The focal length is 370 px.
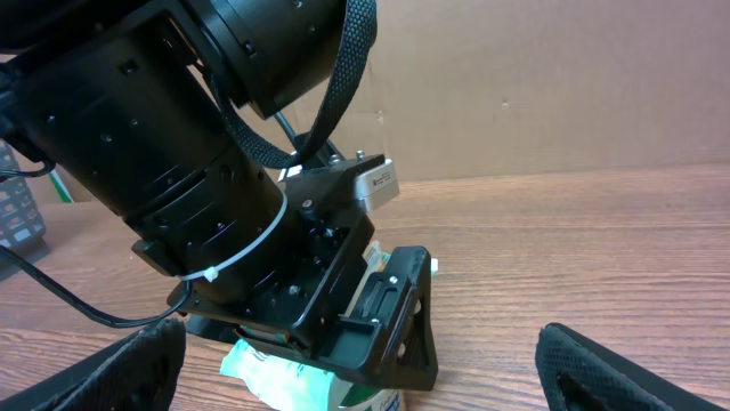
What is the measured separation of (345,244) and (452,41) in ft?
1.506

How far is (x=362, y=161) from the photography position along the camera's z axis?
0.684ft

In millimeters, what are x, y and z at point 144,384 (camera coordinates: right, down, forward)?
(-47, 39, 80)

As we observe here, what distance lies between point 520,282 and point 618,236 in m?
0.134

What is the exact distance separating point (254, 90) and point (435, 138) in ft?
1.609

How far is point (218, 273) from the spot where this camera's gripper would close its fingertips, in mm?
76

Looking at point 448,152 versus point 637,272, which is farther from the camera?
point 448,152

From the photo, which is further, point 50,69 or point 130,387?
point 50,69

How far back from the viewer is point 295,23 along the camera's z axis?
0.128m

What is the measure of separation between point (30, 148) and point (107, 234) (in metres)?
0.656

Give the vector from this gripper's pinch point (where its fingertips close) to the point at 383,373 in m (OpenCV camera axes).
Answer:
(0.009, 0.035, 0.056)

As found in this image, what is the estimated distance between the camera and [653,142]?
50.7cm

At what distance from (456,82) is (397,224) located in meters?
0.228

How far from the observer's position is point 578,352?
0.077m

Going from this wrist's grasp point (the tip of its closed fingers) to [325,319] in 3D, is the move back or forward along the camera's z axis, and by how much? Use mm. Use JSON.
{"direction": "forward", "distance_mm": 53}

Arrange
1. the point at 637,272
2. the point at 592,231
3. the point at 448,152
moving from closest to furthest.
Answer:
the point at 637,272 → the point at 592,231 → the point at 448,152

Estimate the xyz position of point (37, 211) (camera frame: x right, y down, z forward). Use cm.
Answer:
(-54.3, 1.3, 61.2)

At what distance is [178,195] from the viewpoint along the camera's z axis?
0.130m

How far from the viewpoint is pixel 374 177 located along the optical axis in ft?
0.654

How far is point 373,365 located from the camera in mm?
146

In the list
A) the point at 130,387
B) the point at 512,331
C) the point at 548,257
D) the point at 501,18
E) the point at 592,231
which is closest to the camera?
the point at 130,387

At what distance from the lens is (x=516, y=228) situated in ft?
1.480

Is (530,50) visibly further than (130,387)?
Yes

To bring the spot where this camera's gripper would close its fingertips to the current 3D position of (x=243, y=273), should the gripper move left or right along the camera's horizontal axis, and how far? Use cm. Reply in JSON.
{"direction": "left", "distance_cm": 4.8}

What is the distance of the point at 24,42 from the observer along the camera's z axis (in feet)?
0.367

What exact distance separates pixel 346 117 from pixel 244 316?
1.657ft

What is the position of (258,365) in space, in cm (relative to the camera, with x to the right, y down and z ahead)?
(-5.7, 8.9, 20.2)
